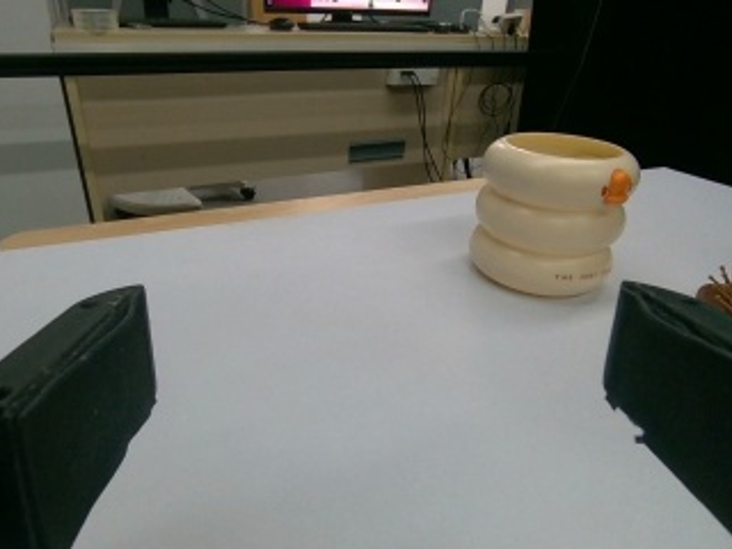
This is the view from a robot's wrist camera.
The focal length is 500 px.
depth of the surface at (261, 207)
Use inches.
~21.7in
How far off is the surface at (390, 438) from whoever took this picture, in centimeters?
~23.7cm
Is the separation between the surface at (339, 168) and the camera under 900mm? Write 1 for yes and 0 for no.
0
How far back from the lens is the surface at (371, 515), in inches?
~7.9in
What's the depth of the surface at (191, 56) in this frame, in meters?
~1.035m
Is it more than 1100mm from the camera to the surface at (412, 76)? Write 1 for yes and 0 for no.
1
